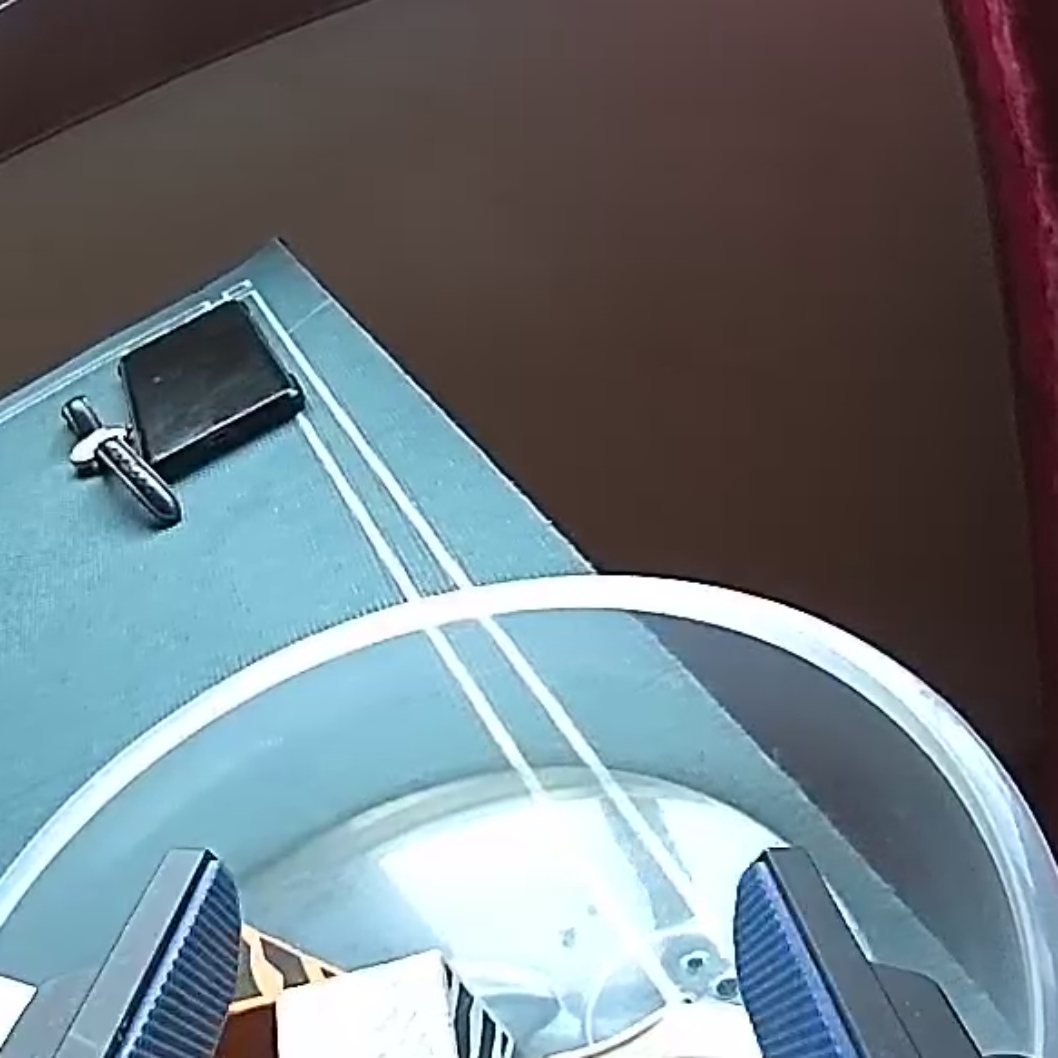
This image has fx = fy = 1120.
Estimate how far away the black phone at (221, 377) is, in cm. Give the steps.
Actual size ~ 7.4 cm
Endpoints: (132, 425), (273, 350)
Size in the image = sqrt((273 - 132)**2 + (425 - 350)**2) = 160 px
Depth = focal length * actual size / size in the image = 1120 * 7.4 / 160 = 51.8 cm
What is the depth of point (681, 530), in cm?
85.3
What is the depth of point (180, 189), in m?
0.776
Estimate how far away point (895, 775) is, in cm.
19.5
